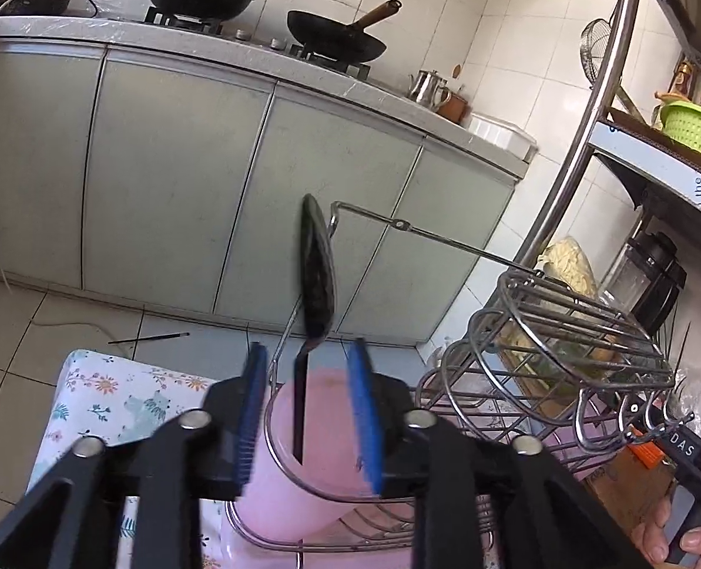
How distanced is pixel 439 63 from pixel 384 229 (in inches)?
33.71

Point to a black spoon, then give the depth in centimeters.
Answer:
[317,277], 12.3 centimeters

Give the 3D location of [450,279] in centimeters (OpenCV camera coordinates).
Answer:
(33.4, -1.3, 117.7)

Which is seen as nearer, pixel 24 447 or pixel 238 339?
pixel 24 447

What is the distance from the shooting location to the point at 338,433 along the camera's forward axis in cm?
14.1

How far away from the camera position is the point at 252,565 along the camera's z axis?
0.17 meters

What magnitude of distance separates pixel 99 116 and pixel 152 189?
223mm

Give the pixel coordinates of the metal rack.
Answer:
[565, 342]

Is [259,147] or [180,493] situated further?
[259,147]

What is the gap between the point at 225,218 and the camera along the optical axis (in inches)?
32.74

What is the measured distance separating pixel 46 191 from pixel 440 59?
1474 millimetres

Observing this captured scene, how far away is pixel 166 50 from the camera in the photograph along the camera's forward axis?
553 millimetres

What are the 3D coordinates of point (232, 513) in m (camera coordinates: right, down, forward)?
(-0.068, 0.144, 0.183)

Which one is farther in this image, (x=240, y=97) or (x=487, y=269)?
(x=487, y=269)

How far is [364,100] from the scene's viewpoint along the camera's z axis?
2.457 ft

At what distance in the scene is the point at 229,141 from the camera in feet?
2.38

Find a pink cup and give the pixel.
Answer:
[282,498]

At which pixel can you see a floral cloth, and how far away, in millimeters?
[101,400], 234 millimeters

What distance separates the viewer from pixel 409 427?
80 mm

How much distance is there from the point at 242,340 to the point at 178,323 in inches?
7.99

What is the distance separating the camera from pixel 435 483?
62 millimetres
